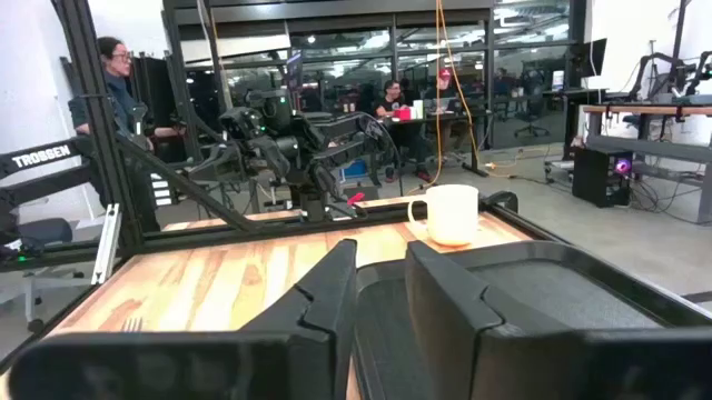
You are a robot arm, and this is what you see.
### distance camera the surface at [520, 352]
(in cm) Answer in a sentence.
Seen from the camera, the surface at [520, 352] lies at a depth of 5.1 centimetres.

### Estimate the distance from the camera to the surface at [577, 198]. (in cm) Answer in a sentence.
In camera coordinates, the surface at [577, 198] has a depth of 339.0 centimetres.

### Which would the camera see as farther away: the surface at [428, 95] or the surface at [424, 370]? Answer in a sentence.
Between the surface at [424, 370] and the surface at [428, 95], the one that lies farther from the camera is the surface at [428, 95].

### Which is nearer in depth, the surface at [358, 286] or the surface at [110, 190]? Answer in a sentence.
Weighing the surface at [358, 286] against the surface at [110, 190] for camera distance, the nearer is the surface at [358, 286].

### How far off is the surface at [43, 65] from whoever took this picture? (in cm) Answer in a sentence.
The camera is separated from the surface at [43, 65] by 342.4 centimetres.

